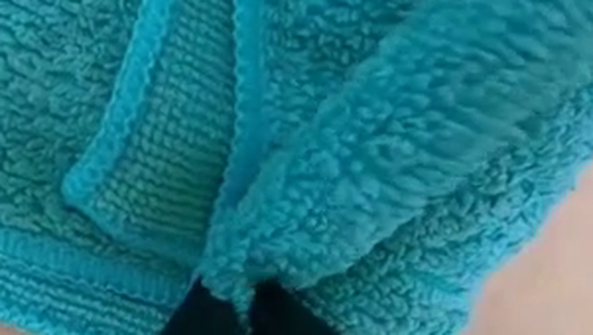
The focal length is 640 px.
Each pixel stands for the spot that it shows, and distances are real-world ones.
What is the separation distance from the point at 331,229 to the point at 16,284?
0.045 metres

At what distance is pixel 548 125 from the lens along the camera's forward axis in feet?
0.314

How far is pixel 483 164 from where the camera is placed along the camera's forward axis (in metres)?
0.097

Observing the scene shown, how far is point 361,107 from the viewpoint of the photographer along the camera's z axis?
0.090 metres

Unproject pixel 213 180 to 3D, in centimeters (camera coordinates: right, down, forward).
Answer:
(-1.2, 0.2, 9.2)

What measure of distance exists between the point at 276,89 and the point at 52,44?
1.26 inches

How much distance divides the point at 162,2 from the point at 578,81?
57mm

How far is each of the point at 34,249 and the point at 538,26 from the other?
0.073m

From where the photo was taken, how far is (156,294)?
0.092 m

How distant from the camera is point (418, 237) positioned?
0.316 ft

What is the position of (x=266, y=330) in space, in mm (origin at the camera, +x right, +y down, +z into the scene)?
(-4, 20, 80)

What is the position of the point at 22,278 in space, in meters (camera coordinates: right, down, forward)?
(-0.038, 0.016, 0.084)

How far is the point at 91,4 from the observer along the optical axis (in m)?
0.086

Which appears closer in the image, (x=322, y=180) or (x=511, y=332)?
(x=322, y=180)

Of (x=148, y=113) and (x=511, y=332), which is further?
(x=511, y=332)

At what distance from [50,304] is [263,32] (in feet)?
0.161

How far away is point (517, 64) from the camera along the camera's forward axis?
9.0 cm

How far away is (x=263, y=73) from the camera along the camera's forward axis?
92 millimetres

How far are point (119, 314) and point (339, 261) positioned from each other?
0.108 ft

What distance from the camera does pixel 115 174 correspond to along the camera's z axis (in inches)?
3.39

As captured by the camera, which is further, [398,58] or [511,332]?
[511,332]
